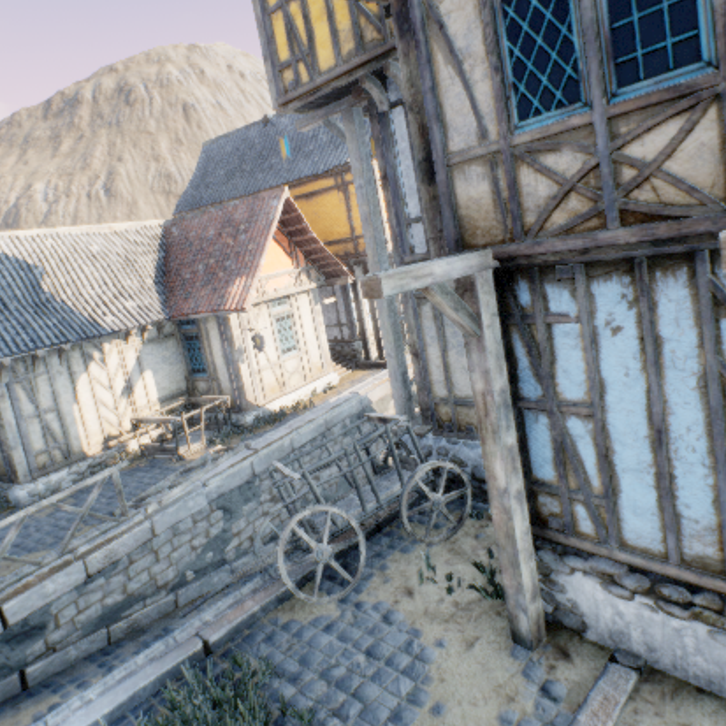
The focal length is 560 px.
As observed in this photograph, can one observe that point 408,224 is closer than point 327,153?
Yes

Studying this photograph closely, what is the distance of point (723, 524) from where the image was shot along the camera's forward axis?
15.6 ft

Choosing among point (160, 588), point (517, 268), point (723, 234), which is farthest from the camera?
point (160, 588)

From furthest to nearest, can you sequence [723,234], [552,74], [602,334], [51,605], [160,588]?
[160,588] > [51,605] > [602,334] > [552,74] > [723,234]

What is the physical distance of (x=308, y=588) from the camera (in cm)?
782

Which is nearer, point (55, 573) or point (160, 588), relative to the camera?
point (55, 573)

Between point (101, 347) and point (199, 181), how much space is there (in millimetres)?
10628

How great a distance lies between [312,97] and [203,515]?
8.56 metres

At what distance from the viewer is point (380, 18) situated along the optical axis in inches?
298

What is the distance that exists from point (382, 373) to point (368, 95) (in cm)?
1131

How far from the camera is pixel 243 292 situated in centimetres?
1445

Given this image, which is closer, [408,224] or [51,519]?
[408,224]

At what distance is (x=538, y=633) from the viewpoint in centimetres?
610

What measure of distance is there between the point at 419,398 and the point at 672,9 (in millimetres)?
7084

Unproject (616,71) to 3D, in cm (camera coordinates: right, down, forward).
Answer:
(191, -222, 417)

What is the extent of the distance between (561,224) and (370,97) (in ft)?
17.7

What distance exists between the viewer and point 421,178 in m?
5.82

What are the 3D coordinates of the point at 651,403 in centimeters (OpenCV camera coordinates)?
(244, 32, 490)

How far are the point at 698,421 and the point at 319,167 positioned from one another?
52.4 ft

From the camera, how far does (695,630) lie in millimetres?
5210

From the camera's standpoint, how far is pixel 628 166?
4316mm

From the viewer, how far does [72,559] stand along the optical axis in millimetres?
9690

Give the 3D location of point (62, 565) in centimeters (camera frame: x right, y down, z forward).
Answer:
(-507, 336, 955)
